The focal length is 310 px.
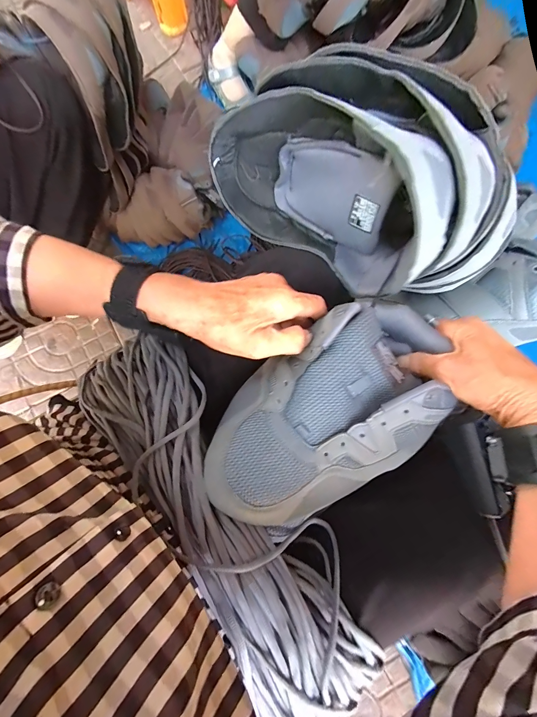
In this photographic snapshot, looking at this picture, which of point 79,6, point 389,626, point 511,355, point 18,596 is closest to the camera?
point 18,596

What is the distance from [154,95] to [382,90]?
29.25 inches

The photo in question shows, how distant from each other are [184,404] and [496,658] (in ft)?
0.850

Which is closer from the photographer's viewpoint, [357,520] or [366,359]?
[366,359]

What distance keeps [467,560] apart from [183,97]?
3.178ft

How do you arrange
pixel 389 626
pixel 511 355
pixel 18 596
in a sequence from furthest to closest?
pixel 389 626 > pixel 511 355 > pixel 18 596

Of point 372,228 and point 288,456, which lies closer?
point 288,456

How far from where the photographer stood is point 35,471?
0.634 feet

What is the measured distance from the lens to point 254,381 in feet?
0.959

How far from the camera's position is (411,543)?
27.3cm

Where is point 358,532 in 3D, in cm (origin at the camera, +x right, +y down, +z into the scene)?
(8.4, 16.3, 28.9)

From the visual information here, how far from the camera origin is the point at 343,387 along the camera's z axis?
0.247 metres

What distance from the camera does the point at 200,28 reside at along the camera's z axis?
83.1cm

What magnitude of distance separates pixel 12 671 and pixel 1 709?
11 mm

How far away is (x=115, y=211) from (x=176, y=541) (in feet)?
2.294

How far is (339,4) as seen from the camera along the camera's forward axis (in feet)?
1.567

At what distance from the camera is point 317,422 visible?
25.0 cm

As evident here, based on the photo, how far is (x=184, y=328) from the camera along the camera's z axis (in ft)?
0.792

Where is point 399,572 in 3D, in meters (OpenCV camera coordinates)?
(0.113, 0.184, 0.265)

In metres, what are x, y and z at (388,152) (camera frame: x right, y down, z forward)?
(0.085, -0.146, 0.219)

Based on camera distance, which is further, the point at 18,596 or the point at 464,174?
the point at 464,174

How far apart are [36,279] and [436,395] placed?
317mm

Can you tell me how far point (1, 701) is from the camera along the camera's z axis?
12.5cm
